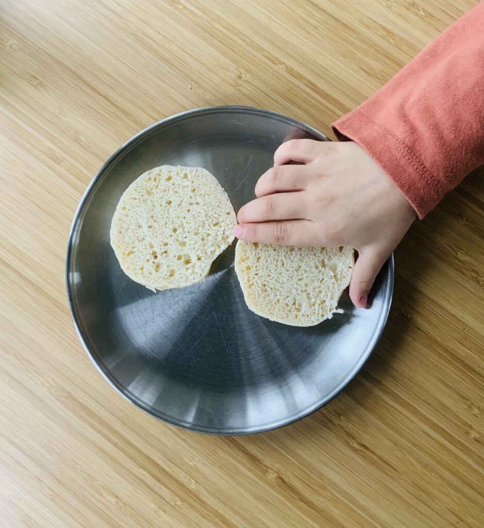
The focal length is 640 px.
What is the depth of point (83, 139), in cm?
41.0
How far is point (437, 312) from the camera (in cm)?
40.4
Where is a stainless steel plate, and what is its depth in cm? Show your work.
Pixel: (212, 315)
Opposite edges: (137, 135), (264, 429)
Size in pixels = √((264 - 137)² + (429 - 135)²) = 320 px
Actual size ≈ 19.9 cm
Depth = focal length × actual size / size in pixels = 640 × 19.9 / 320 = 39.8 cm
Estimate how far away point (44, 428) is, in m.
0.417
